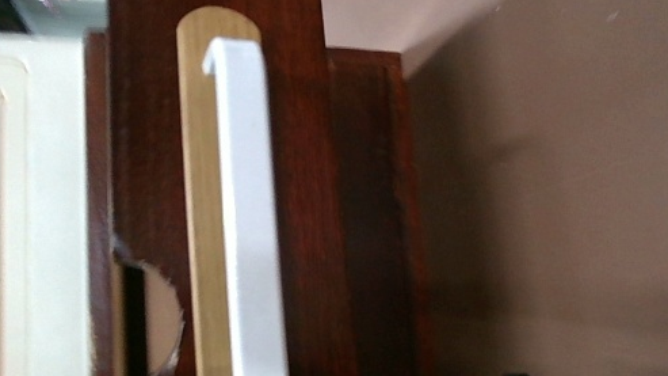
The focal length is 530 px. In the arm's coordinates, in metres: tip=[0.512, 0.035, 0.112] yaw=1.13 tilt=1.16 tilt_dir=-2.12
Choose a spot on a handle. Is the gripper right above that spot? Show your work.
Handle: at (249, 265)
Spot straight below the gripper: (342, 357)
Error right in the picture: about 0.002 m
Error up in the picture: about 0.032 m
Picture right, in the arm's axes = (cos(yaw), sin(yaw)) = (cos(1.13), sin(1.13)) = (0.427, 0.904)
Picture up, in the arm's axes = (-sin(yaw), cos(yaw)) = (-0.904, 0.427)
Move = error right * picture right + error up * picture up = 0.002 * (0.427, 0.904) + 0.032 * (-0.904, 0.427) = (-0.028, 0.015) m
Target = tip + move = (0.512, 0.035) + (-0.028, 0.015) = (0.484, 0.050) m
Distance to move = sqrt((-0.028)^2 + 0.015^2) = 0.032 m
Lined up (within 0.02 m)? 0.032 >= 0.02, so no
